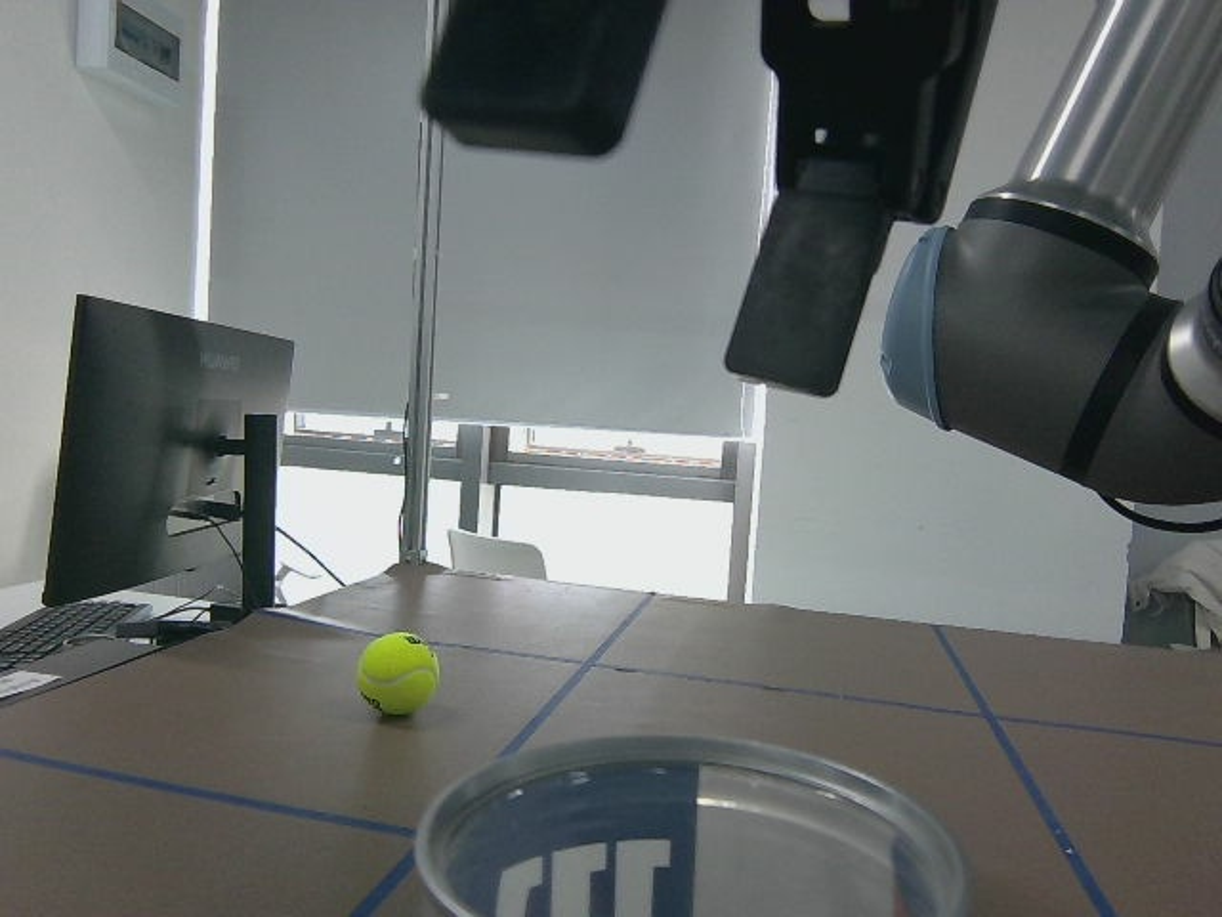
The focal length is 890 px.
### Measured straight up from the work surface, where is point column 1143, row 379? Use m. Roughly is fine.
About 0.30 m.

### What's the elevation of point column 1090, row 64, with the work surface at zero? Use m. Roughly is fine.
About 0.42 m.

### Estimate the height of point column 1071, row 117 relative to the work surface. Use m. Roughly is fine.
About 0.40 m.

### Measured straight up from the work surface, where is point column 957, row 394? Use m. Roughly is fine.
About 0.29 m.

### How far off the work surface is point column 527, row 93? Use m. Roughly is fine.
About 0.35 m.

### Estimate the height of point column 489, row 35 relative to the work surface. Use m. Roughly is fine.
About 0.36 m.

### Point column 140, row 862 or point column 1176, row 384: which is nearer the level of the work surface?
Point column 140, row 862.

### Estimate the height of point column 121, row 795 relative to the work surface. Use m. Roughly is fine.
About 0.00 m.

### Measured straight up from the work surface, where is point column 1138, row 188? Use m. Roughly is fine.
About 0.37 m.

